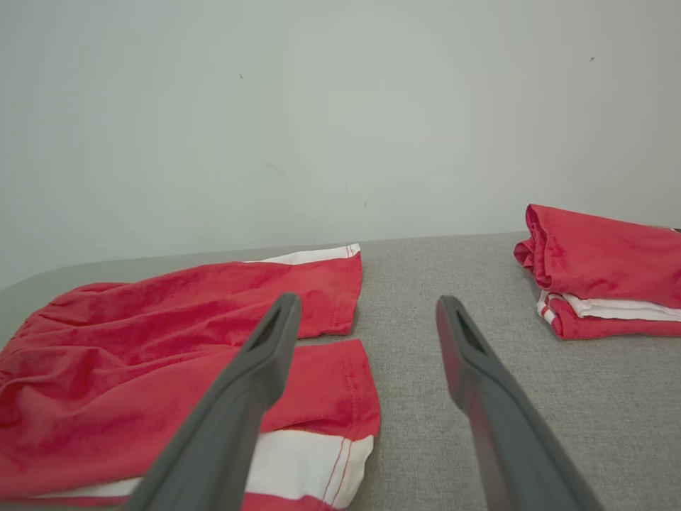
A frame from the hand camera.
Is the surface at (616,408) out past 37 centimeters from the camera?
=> No
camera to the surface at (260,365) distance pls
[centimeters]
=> 8.4 centimeters
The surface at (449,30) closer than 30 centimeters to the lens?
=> No
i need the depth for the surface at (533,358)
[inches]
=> 9.0 inches
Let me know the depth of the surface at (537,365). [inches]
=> 8.8 inches
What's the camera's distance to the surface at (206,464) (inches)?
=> 2.4 inches
